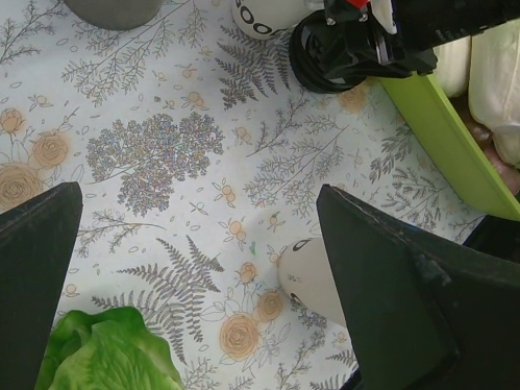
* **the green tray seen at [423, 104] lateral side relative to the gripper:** right
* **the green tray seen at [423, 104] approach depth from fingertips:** 0.239 m
